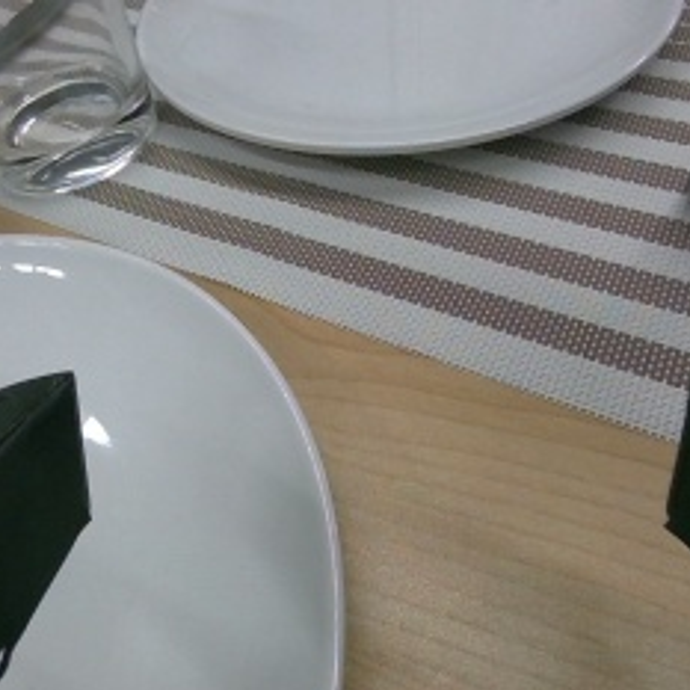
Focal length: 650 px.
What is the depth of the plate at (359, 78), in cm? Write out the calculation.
Actual size ~ 15.7 cm
Edges: (152, 76), (626, 76)
Size in pixels = 626 - 152 = 474 px
Depth = focal length * actual size / size in pixels = 650 * 15.7 / 474 = 21.5 cm
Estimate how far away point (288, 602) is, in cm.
11.6
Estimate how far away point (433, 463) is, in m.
0.149
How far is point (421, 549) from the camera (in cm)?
13.9
